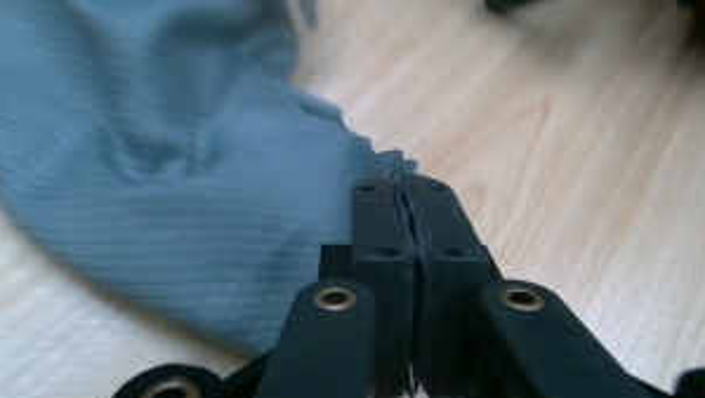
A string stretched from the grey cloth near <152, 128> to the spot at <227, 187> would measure 0.9 inches.
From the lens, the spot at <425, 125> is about 6.6 inches away.
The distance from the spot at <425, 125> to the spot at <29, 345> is 4.8 inches.
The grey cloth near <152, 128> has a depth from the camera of 4.7 inches.
